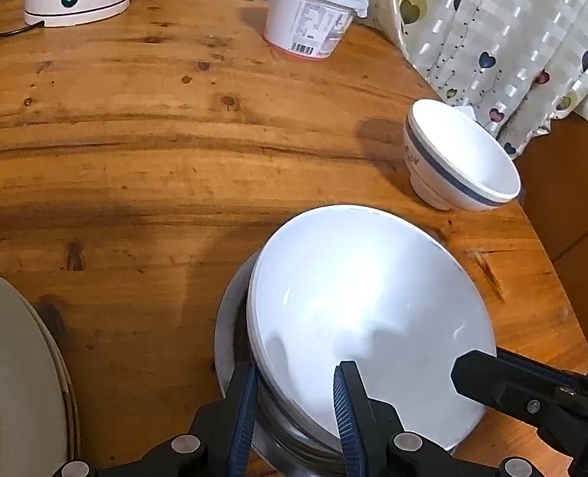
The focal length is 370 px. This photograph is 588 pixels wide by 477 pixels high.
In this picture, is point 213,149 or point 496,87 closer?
point 213,149

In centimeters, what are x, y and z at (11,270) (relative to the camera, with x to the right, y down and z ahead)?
(-15.2, 1.3, 15.5)

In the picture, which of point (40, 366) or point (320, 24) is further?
point (320, 24)

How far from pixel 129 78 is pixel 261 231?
0.643ft

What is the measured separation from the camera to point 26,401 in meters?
0.10

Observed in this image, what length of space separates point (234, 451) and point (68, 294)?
13.5 centimetres

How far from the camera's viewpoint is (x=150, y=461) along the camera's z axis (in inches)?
2.61

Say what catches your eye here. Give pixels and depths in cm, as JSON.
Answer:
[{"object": "wooden worktop", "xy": [115, 148], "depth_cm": 22.8}]

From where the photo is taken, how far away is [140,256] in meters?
0.19

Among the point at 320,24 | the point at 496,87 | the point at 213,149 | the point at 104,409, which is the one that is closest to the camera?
the point at 104,409

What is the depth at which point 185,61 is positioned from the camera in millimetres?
323

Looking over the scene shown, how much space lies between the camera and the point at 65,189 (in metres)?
0.20

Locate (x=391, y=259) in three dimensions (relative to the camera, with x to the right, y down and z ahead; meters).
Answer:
(0.048, 0.010, 0.179)

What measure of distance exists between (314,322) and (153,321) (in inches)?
3.13

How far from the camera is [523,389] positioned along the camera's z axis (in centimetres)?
10.6

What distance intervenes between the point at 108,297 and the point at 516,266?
1.094 feet

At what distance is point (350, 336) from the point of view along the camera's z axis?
17.4cm

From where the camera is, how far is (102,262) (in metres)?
0.18
